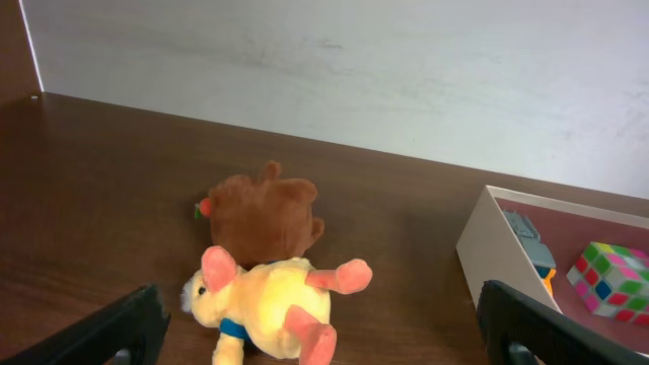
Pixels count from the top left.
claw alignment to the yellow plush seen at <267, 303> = 3.8 cm left, then 9.7 cm down.
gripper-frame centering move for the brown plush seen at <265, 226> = 5.2 cm left, then 8.9 cm down.
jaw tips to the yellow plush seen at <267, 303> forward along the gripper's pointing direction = 9.1 cm.
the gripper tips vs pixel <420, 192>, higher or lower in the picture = Lower.
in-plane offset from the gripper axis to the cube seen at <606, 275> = 29.2 cm right, then 16.2 cm down.
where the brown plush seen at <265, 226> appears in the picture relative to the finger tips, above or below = Above.
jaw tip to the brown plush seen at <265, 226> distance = 20.0 cm.
